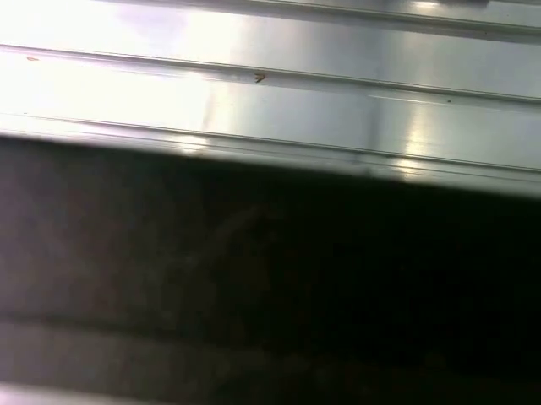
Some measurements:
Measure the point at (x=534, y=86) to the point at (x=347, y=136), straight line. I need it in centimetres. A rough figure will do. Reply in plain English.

Roughly 11 centimeters in a straight line.

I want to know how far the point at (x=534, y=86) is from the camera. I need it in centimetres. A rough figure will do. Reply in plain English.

I'd estimate 19 centimeters.

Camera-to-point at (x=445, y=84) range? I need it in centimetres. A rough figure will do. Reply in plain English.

The point at (x=445, y=84) sits about 19 centimeters away.

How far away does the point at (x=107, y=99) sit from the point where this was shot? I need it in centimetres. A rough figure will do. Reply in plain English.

Maybe 20 centimeters.

